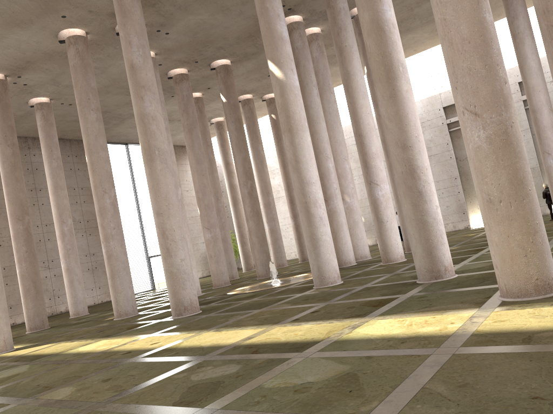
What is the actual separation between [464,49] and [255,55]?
56.3 ft

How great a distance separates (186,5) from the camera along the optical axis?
1722 centimetres

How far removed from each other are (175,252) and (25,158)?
1890 centimetres

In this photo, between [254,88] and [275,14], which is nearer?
[275,14]

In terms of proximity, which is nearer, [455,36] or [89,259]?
[455,36]

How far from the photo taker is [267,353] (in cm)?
679

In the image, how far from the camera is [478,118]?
7012mm

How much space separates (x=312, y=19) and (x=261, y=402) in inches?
736

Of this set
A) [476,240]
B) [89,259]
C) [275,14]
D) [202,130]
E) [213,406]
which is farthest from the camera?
[89,259]

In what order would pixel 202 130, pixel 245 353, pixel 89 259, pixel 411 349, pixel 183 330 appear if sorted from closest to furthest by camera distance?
pixel 411 349 < pixel 245 353 < pixel 183 330 < pixel 202 130 < pixel 89 259

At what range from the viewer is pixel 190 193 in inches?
1478

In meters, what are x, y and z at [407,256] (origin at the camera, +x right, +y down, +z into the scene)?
(4.94, 1.86, 17.99)

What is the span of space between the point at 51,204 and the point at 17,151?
12.2 feet

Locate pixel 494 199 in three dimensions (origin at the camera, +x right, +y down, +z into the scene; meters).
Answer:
(3.17, -0.11, 6.95)

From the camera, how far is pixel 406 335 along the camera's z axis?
6162mm

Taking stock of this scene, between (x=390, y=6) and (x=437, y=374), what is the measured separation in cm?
885

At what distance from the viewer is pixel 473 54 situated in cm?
701

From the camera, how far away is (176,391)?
5.78 meters

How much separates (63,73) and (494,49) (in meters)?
18.8

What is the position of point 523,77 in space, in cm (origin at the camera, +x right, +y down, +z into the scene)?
(1004, -528, 1945)

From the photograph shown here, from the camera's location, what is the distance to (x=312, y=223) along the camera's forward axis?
13.6 m

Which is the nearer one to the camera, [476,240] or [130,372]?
[130,372]

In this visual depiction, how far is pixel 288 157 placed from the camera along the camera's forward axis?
14.0 metres
